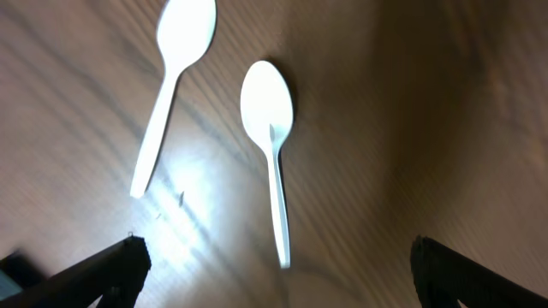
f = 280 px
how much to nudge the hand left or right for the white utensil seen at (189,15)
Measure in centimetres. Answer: left: 6.1
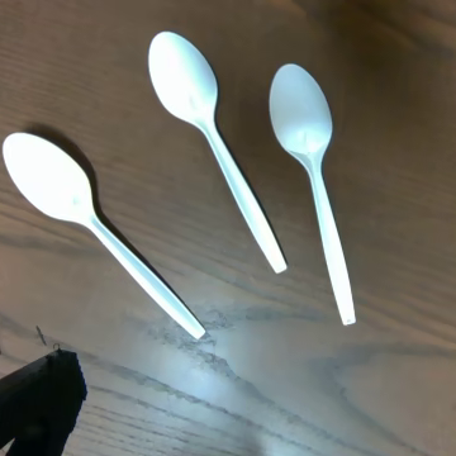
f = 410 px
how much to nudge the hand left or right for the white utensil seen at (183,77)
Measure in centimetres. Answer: left: 5.3
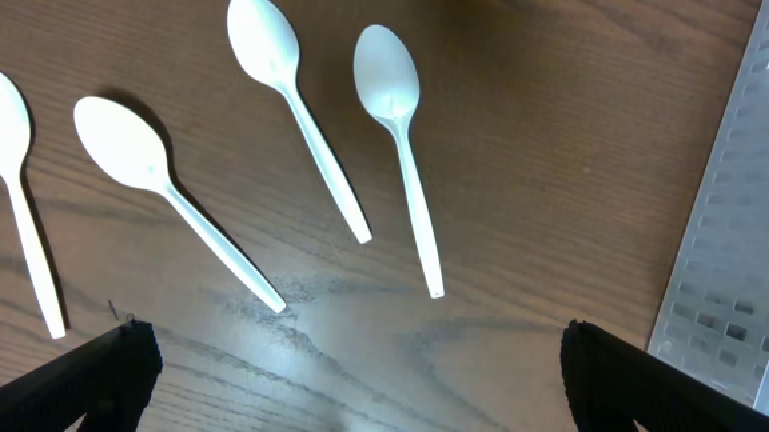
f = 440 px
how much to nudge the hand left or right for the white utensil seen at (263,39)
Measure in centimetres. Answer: left: 5.4
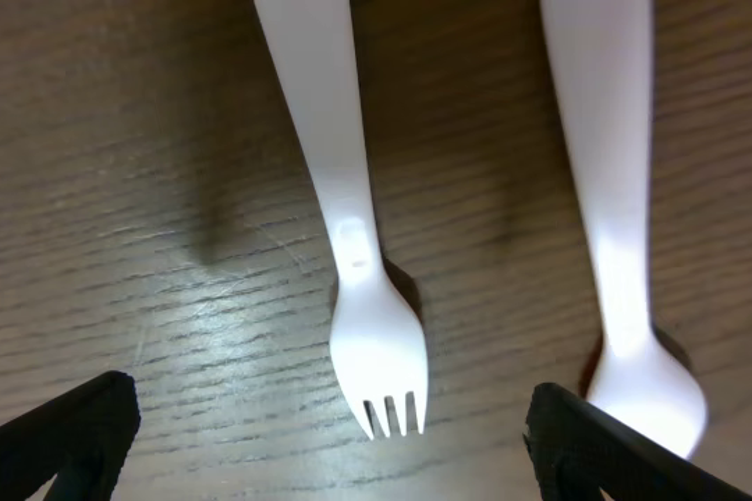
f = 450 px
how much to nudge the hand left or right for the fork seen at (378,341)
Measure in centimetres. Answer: right: 1.3
